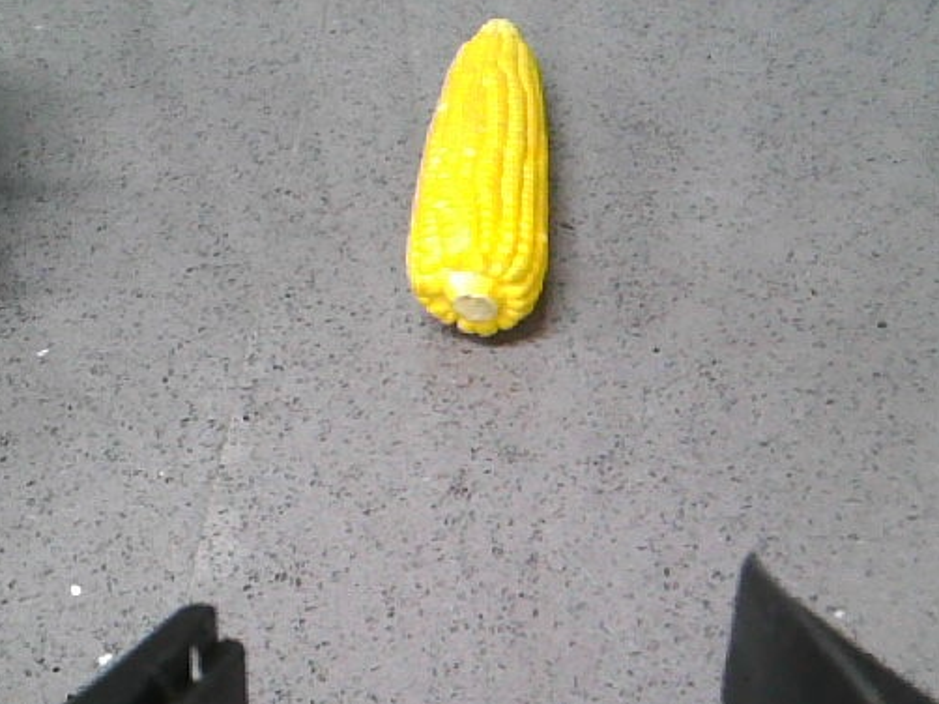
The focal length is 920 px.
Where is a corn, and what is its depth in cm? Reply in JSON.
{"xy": [477, 225], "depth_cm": 32.3}
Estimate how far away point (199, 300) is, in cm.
37.1
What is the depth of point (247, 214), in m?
0.401
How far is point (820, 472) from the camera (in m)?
0.308
